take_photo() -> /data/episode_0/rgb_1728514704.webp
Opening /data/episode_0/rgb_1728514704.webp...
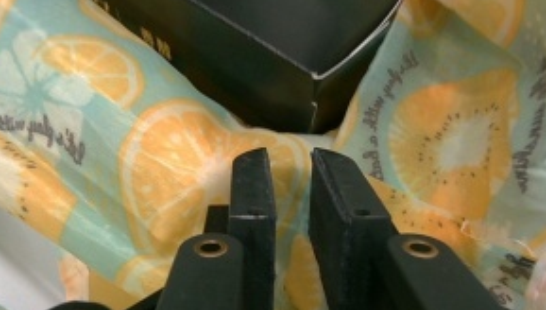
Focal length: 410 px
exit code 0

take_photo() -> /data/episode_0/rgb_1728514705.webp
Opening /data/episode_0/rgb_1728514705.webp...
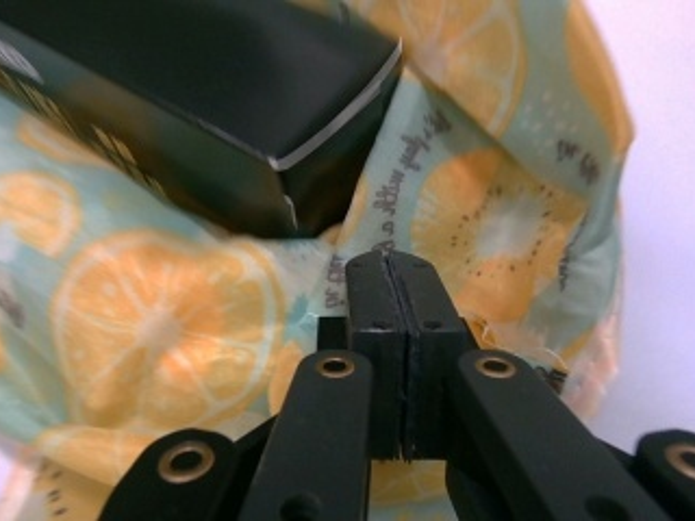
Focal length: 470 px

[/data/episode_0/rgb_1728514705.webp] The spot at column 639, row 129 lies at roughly 0.18 m from the camera.
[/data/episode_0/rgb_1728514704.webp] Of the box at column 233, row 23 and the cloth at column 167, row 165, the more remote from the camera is the box.
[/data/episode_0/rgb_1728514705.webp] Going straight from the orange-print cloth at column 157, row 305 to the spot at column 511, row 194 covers 0.09 m.
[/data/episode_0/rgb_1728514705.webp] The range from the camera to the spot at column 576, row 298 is 0.09 m.
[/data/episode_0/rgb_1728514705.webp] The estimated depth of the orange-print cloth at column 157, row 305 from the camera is 0.10 m.
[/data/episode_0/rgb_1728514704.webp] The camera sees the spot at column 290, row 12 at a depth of 0.12 m.
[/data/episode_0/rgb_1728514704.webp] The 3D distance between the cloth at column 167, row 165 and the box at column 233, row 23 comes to 0.05 m.
